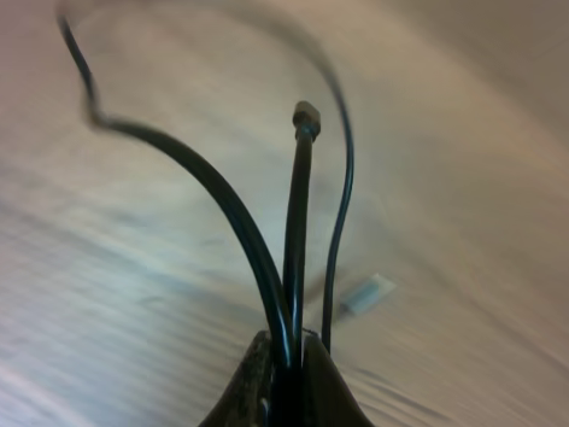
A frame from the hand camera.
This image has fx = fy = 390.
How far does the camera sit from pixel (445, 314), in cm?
30.3cm from the camera.

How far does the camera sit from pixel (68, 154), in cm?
27.0cm from the camera.

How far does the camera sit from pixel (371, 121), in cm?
30.5cm from the camera.

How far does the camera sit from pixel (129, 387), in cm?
26.5cm from the camera.

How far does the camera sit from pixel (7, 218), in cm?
26.2cm from the camera.

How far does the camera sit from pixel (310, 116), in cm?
29.4cm from the camera.

